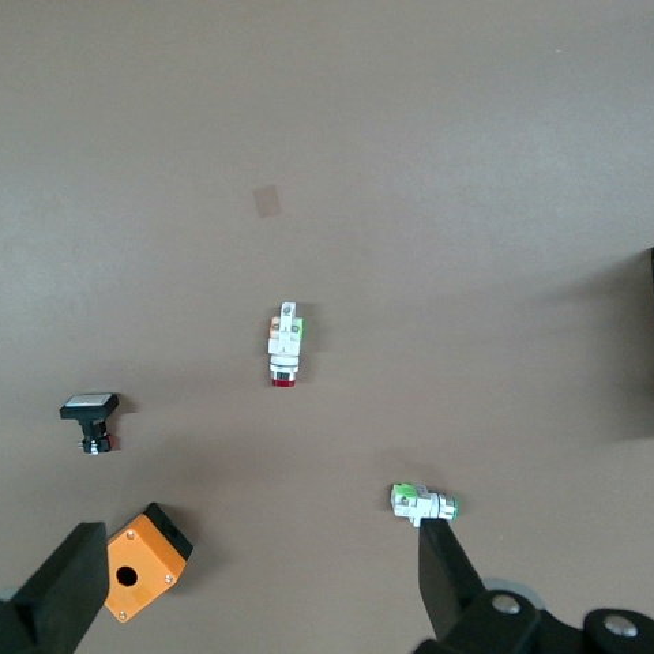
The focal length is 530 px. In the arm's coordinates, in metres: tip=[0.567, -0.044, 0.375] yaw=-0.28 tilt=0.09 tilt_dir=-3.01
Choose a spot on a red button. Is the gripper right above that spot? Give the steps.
Red button: pixel (284, 346)
Going straight down, the gripper lands at: (319, 347)
Gap right in the image ≈ -0.032 m
Gap up in the image ≈ 0.006 m
Image right, in the arm's axes = (cos(yaw), sin(yaw)) = (cos(-0.28), sin(-0.28)) = (0.961, -0.276)
Image up, in the arm's axes = (-sin(yaw), cos(yaw)) = (0.276, 0.961)
Move = gap right · image right + gap up · image up = -0.032 · (0.961, -0.276) + 0.006 · (0.276, 0.961) = (-0.029, 0.015) m
Target = tip + move = (0.567, -0.044) + (-0.029, 0.015) = (0.538, -0.029) m
Distance to move = √((-0.029)² + 0.015²) = 0.033 m
Lined up (within 0.02 m)? 0.033 ≥ 0.02, so no
